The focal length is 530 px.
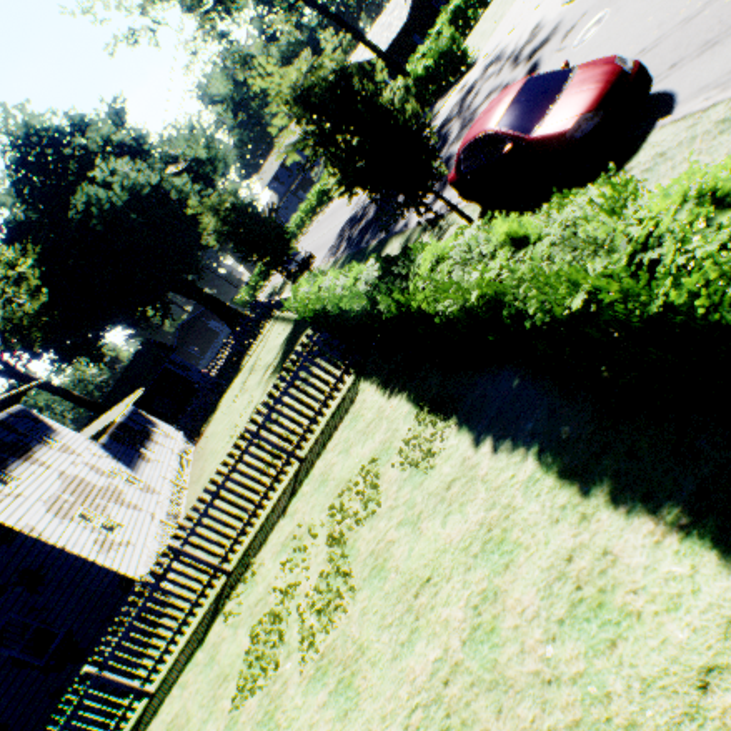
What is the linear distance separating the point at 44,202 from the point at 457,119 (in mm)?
40353

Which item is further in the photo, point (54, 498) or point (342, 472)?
point (54, 498)

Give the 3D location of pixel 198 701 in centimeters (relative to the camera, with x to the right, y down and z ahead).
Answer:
(-301, 621, 1056)

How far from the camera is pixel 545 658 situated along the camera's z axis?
444cm

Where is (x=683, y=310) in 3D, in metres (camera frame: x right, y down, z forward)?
(1.99, -0.35, 3.13)

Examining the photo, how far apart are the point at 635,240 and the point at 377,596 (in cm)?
558

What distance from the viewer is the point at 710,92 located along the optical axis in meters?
6.84

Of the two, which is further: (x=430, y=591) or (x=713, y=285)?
(x=430, y=591)

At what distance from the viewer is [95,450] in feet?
81.1

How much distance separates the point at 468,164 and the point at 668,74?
393cm

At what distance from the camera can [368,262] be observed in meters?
10.6

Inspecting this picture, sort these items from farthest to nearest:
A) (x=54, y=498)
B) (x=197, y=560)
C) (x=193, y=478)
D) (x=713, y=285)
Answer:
(x=193, y=478)
(x=54, y=498)
(x=197, y=560)
(x=713, y=285)

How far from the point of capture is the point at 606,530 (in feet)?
14.9

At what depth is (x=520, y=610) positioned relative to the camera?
494 cm

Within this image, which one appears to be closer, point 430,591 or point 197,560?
point 430,591

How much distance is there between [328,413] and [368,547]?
602 cm

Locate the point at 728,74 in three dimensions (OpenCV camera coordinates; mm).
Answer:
(5011, -4021, 6687)

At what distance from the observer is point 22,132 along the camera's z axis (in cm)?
5175

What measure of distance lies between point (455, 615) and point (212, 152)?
2284 inches

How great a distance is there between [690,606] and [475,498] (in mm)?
3021

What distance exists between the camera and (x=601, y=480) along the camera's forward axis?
490 cm

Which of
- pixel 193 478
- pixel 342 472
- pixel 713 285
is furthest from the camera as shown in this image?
pixel 193 478

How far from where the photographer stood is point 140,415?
34413 mm
